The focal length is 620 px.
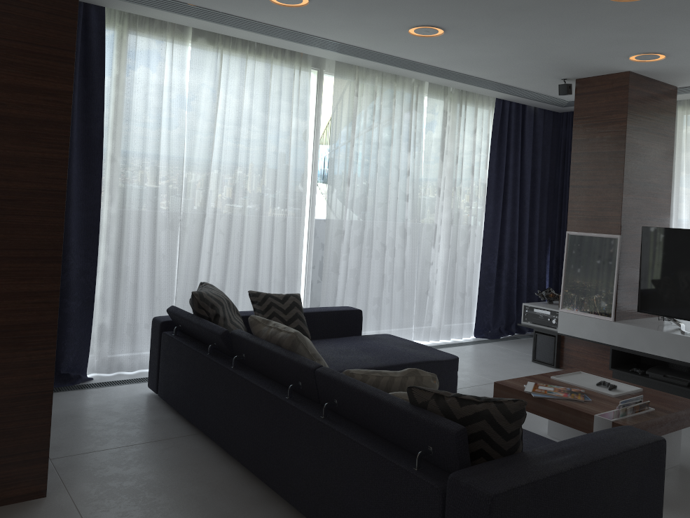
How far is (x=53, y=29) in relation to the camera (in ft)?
8.14

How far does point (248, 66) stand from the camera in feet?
16.0

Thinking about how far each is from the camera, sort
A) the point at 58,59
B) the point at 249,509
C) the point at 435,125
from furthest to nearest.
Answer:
1. the point at 435,125
2. the point at 249,509
3. the point at 58,59

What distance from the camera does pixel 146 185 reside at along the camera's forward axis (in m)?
4.51

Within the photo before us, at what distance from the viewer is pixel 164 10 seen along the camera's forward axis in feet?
13.2

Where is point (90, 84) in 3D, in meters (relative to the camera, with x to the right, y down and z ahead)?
(-1.73, -1.18, 4.11)

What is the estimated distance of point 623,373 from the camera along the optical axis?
502cm

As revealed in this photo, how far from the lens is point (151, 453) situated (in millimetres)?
3197

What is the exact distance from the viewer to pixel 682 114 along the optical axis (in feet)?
19.9

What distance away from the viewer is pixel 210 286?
159 inches

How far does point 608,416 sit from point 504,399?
4.50 feet

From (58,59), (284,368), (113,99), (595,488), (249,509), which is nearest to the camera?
(595,488)

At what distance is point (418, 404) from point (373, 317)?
3.60 meters

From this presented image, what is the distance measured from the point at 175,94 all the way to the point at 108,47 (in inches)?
22.2

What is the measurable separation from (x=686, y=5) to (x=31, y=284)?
3.67m

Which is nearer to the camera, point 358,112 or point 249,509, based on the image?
point 249,509

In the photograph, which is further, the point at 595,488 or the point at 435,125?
the point at 435,125

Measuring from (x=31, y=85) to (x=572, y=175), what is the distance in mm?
4404

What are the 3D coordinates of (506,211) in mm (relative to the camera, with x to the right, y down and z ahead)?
(1752, -520, 6717)

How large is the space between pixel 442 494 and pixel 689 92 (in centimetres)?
512

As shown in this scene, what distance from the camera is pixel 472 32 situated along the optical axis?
415cm

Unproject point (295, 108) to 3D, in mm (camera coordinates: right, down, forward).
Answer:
(-420, -1269, 5130)

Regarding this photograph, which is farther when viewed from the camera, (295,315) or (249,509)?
(295,315)
